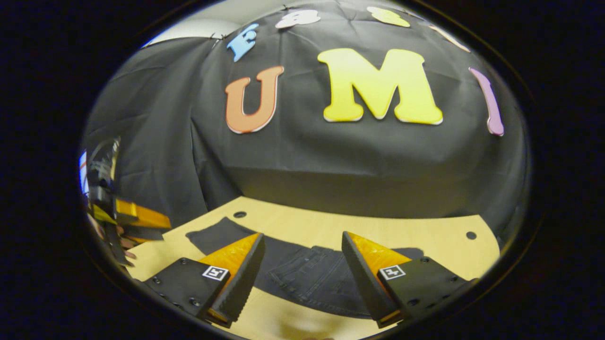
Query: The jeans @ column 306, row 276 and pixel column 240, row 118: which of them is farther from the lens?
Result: pixel column 240, row 118
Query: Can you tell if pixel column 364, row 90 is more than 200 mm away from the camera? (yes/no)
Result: Yes
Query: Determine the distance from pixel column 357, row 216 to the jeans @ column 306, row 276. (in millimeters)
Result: 344
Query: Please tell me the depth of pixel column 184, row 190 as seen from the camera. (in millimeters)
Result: 621
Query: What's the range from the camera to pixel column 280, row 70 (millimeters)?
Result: 446
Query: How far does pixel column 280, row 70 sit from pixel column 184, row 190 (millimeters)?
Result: 799
